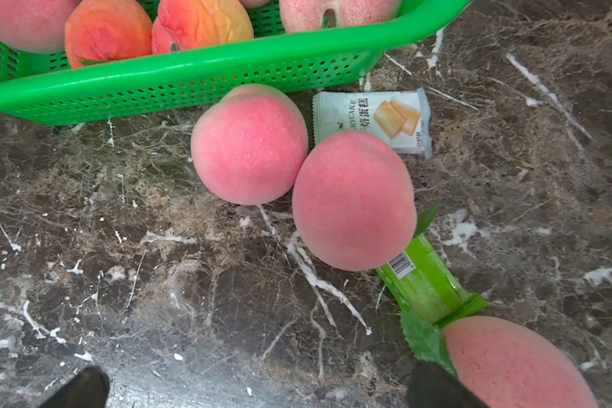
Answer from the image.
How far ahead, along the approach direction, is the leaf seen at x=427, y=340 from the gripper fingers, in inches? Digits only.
2.9
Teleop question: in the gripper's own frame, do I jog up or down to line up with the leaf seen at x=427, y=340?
down
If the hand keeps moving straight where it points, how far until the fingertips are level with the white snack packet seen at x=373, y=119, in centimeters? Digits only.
17.9
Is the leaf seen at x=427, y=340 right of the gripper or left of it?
right
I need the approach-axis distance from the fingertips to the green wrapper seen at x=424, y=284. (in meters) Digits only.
0.105
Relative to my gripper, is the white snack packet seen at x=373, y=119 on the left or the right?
right
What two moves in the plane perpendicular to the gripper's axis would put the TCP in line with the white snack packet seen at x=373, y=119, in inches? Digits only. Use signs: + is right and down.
+3.3, -1.2
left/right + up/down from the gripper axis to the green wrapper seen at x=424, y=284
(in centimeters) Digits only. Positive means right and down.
+10.8, +5.5
